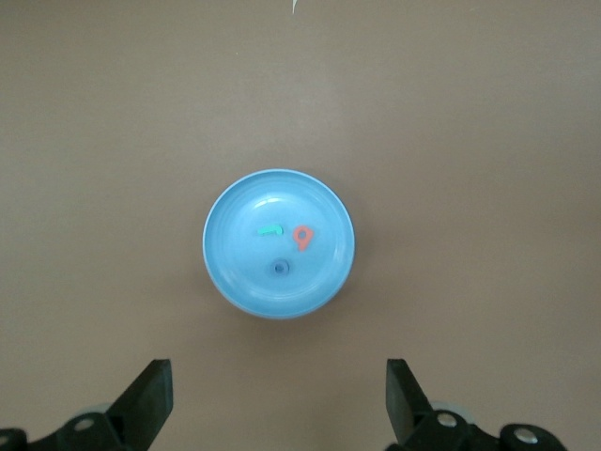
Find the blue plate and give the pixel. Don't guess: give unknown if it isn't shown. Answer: [236, 277]
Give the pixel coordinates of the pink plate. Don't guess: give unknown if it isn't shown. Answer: unknown
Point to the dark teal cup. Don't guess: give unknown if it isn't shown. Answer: unknown
